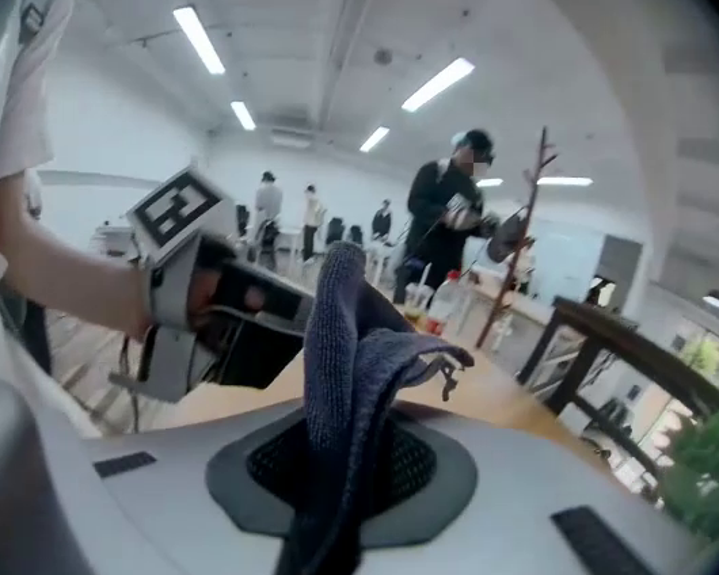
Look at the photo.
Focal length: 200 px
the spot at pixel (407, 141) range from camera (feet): 14.1
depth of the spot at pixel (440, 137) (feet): 12.7
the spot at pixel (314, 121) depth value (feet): 13.0
